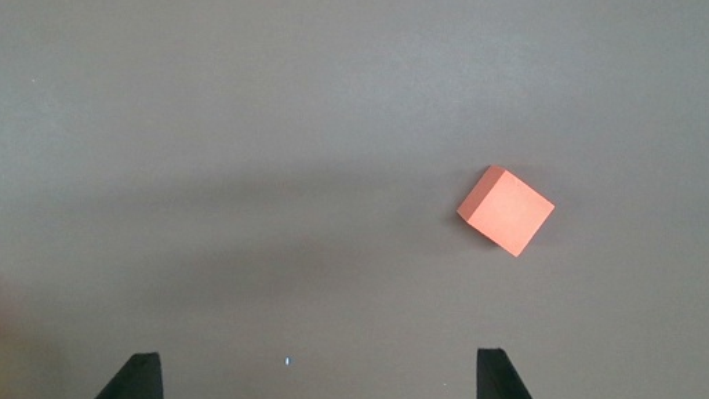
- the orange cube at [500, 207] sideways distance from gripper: 15.0cm to the right
